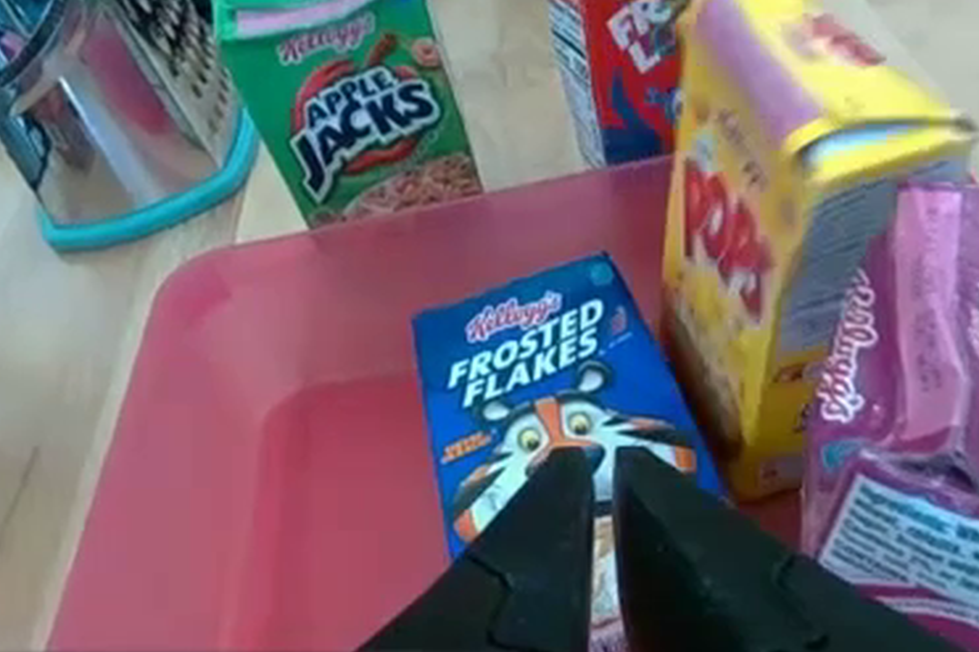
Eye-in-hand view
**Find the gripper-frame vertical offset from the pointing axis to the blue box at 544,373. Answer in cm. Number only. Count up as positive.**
-4.5

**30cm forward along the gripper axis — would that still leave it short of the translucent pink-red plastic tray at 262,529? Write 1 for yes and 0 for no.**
0

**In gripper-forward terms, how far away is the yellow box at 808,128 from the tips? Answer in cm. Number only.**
7.5

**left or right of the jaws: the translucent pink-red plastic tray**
left

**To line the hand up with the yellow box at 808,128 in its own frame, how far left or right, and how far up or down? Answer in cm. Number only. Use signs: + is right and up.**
[4.8, 3.5]

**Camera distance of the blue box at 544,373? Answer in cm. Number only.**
25.6

